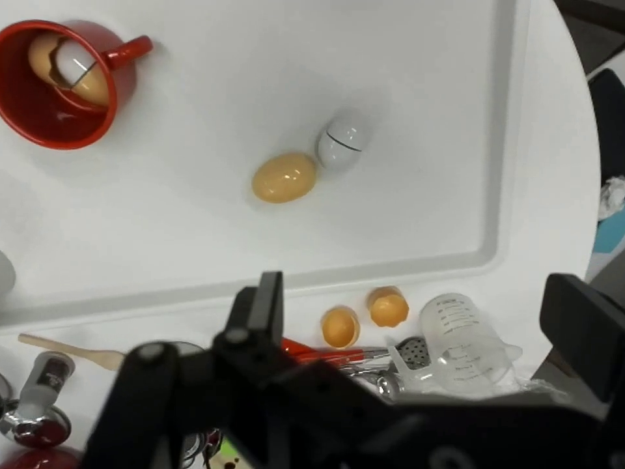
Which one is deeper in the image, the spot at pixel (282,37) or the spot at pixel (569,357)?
the spot at pixel (282,37)
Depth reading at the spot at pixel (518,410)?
Roughly 94 mm.
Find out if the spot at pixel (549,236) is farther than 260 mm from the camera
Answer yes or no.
yes
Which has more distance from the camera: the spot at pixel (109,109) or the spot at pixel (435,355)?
The spot at pixel (435,355) is the farther one.
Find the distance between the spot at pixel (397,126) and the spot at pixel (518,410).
~393 mm
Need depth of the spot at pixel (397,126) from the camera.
Its depth is about 460 mm.
